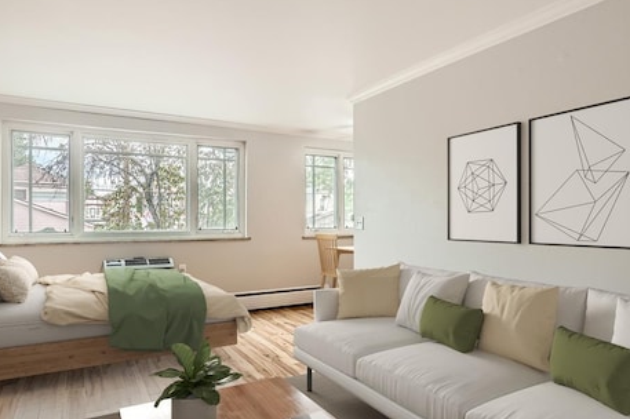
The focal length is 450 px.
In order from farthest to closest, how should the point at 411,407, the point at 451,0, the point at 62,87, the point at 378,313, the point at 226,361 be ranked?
the point at 62,87, the point at 226,361, the point at 378,313, the point at 451,0, the point at 411,407

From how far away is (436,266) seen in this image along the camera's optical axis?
359cm

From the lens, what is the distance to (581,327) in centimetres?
210

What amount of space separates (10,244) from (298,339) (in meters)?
3.51

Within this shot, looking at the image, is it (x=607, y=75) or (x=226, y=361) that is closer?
(x=607, y=75)

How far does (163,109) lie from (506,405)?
15.5 feet

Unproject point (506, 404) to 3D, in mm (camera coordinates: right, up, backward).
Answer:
(776, -789, -1725)

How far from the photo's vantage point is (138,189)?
554 cm

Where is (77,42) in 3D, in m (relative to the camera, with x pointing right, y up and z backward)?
(-1.65, 1.17, -3.31)

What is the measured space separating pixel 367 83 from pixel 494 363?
284cm

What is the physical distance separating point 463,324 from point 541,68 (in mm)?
1686

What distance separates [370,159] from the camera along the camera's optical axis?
440cm

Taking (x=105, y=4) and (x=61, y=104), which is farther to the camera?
(x=61, y=104)

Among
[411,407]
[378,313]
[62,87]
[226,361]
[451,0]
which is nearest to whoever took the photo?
[411,407]

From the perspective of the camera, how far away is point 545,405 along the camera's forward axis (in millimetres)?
1654

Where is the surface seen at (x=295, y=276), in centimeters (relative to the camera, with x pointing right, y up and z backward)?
(-26, -95, -629)

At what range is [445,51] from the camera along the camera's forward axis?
11.0ft

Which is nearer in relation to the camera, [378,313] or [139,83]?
[378,313]

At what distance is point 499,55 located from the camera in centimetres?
305

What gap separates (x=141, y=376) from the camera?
11.4ft

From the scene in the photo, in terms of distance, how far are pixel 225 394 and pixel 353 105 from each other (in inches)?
133

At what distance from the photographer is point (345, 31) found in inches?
120

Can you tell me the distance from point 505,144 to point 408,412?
189 cm
